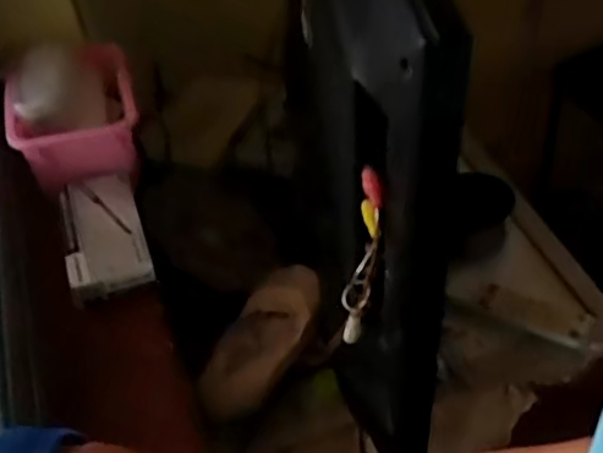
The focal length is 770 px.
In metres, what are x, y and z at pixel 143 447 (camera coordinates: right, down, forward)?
(-0.121, 0.169, 0.588)

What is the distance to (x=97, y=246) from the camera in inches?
27.88

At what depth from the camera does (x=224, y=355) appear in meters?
0.793

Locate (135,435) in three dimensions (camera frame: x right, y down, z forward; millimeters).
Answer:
(-128, 160, 590)

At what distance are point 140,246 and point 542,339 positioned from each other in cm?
44.3

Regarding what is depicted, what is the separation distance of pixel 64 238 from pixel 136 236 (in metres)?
0.065

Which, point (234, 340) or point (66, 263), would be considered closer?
point (66, 263)

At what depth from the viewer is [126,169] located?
77.2 cm

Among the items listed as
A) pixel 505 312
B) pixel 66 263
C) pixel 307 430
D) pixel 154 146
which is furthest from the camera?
pixel 154 146

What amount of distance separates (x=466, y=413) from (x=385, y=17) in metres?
0.495

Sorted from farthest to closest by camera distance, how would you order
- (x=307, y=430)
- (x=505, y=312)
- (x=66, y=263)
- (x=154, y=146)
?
(x=154, y=146) → (x=505, y=312) → (x=307, y=430) → (x=66, y=263)

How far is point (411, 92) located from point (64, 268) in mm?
402

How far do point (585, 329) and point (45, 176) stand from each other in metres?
0.582

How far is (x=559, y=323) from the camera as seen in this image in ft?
2.726

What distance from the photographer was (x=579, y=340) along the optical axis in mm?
821

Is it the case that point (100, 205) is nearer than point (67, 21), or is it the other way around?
point (100, 205)

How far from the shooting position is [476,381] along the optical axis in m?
0.812

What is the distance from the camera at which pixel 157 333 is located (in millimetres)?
673

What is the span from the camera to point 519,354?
2.736ft

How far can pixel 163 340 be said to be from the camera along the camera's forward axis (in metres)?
0.663

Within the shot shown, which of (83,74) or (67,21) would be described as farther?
(67,21)

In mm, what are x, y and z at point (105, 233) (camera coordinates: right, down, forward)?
(-183, 6, 720)

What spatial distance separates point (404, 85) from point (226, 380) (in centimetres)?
45.3
